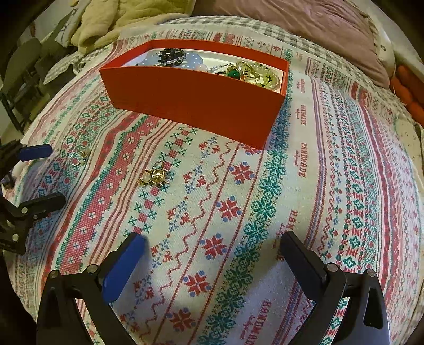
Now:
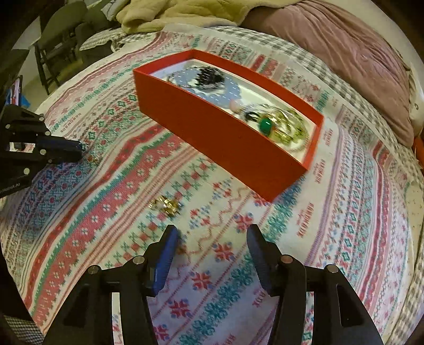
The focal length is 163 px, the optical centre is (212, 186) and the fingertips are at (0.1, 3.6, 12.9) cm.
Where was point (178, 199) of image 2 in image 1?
[167, 169]
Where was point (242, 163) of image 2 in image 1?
[220, 115]
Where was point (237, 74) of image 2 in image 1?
[198, 48]
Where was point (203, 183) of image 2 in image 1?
[189, 147]
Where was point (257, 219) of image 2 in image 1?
[253, 166]
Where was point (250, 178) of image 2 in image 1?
[234, 130]
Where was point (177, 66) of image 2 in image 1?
[139, 58]
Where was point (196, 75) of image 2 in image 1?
[158, 57]
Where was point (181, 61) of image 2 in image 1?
[142, 53]
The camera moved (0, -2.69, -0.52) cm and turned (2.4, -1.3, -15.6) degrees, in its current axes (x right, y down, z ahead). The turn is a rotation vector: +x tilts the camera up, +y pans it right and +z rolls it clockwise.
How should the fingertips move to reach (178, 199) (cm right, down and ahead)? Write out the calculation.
Same point in image 1: (167, 169)
Lens distortion: small
Corrected for the turn = (167, 169) rotated by (-2.4, 1.3, 15.6) degrees = (176, 165)
Parallax in y = 165 − 199 = -34 px
Pixels from centre = 165 − 186 = -21 px
Depth = (focal length × move down − pixels from centre × move ahead) / parallax = (163 × (-2.69) − (-21) × (-0.52)) / (-34) = (-438.47 − 10.92) / (-34) = -449.39 / (-34) = 13.2 cm
Right of the camera = (x − centre x) × depth / focal length = (178 − 212) × 13.2 / 163 = -2.8 cm
Down from the camera = (y − centre y) × depth / focal length = (199 − 186) × 13.2 / 163 = 1.1 cm
From the fingertips = (right, down, depth) − fingertips = (-2.8, 1.1, 13.2) − (0.1, 3.6, 12.9) = (-2.9, -2.5, 0.3) cm
Between the fingers? no
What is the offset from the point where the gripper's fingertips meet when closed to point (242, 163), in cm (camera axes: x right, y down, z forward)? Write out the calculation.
Same point in image 1: (220, 115)
Lens distortion: too large to triangulate
Depth ≈ 12.4 cm
Right of the camera = (x − centre x) × depth / focal length = (242 − 212) × 12.4 / 163 = 2.3 cm
Down from the camera = (y − centre y) × depth / focal length = (163 − 186) × 12.4 / 163 = -1.7 cm
From the fingertips = (right, down, depth) − fingertips = (2.3, -1.7, 12.4) − (0.1, 3.6, 12.9) = (2.2, -5.3, -0.5) cm
Between the fingers? no
